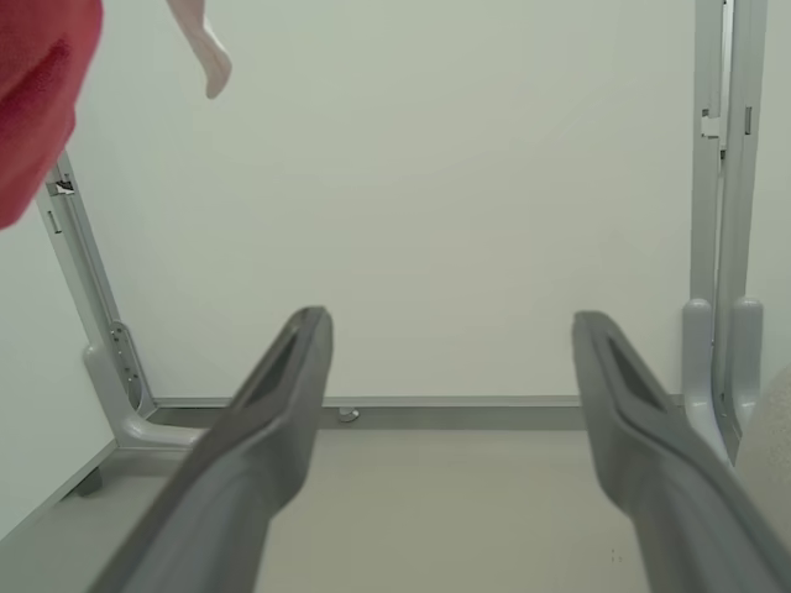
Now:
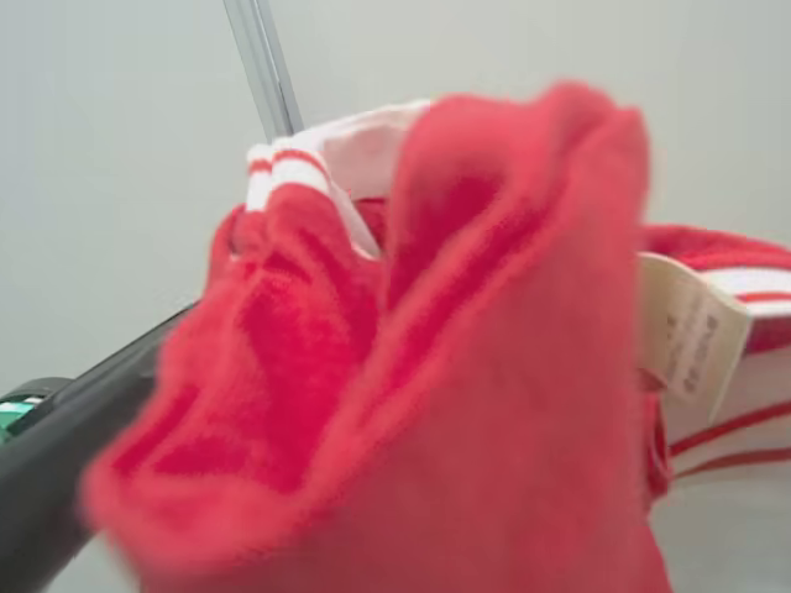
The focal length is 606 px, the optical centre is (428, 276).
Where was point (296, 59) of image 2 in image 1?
out of view
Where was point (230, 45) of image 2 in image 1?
out of view
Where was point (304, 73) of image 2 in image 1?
out of view
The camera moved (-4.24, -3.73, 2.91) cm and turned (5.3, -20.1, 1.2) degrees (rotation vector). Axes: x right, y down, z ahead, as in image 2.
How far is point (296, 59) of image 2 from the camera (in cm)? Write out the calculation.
Same point in image 1: out of view, so can't triangulate
Estimated depth: about 102.3 cm
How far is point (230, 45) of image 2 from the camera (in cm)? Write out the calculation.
Same point in image 1: out of view, so can't triangulate
Estimated depth: about 85.8 cm
